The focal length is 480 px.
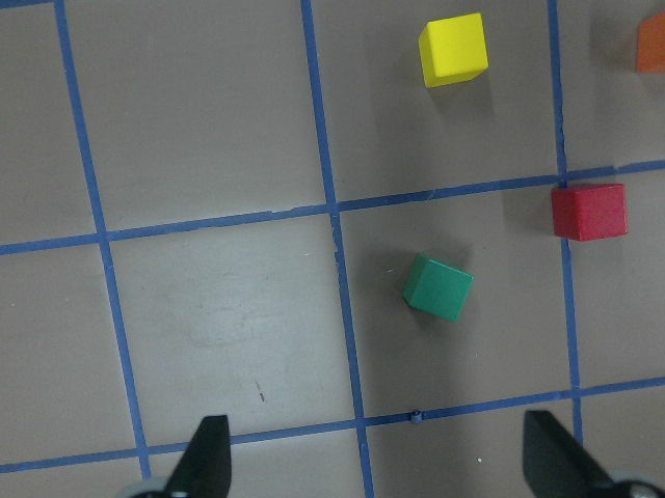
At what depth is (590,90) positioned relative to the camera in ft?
1.609

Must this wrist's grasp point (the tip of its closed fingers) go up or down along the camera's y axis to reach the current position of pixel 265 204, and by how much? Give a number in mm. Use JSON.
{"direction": "up", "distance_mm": 105}

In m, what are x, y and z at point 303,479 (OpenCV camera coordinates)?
(-0.035, 0.254, 0.533)

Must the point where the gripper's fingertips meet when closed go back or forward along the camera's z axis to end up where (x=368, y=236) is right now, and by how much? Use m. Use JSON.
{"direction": "forward", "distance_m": 0.341}

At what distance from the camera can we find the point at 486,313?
1.694ft

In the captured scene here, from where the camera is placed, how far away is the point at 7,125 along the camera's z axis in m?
0.476

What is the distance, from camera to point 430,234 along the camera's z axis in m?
0.503

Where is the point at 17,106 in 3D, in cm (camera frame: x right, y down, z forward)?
(-31.5, -14.3, 47.4)

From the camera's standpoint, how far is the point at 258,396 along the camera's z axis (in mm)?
519

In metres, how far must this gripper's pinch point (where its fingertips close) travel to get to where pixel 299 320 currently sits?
0.354

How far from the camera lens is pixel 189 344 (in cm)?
51.0

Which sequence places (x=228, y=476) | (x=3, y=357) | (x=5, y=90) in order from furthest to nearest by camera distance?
(x=3, y=357) → (x=5, y=90) → (x=228, y=476)

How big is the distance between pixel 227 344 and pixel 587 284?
0.390 metres

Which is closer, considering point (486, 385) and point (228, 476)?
point (228, 476)

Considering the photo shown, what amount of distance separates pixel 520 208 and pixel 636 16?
8.77 inches

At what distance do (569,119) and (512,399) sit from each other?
30.4 centimetres

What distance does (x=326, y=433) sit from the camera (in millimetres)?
527

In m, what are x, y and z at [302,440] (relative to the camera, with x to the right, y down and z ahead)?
(-0.035, 0.208, 0.527)

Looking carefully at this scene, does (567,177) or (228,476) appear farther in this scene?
(567,177)

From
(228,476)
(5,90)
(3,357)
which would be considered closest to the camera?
(228,476)

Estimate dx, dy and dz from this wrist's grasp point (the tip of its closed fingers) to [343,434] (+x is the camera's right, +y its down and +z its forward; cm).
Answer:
(-0.4, 14.4, 36.8)

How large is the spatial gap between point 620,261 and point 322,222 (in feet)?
1.055

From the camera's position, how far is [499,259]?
50.9cm

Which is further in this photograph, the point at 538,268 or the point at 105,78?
the point at 538,268

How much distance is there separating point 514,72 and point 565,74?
53 millimetres

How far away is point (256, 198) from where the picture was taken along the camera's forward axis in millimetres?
493

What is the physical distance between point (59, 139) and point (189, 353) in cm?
25.3
